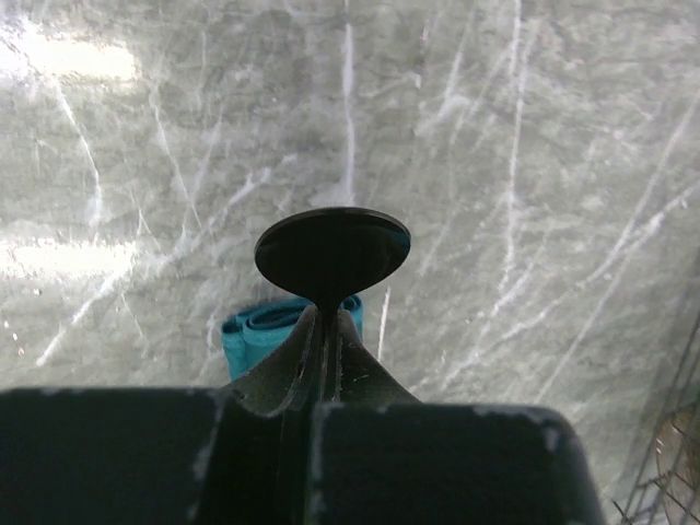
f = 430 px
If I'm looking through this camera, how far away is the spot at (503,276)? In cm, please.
about 30.4 cm
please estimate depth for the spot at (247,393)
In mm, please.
about 74 mm
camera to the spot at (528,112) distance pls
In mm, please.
about 257 mm
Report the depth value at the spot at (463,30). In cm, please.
about 22.3 cm
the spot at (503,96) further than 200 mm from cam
yes
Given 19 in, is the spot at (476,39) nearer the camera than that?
yes
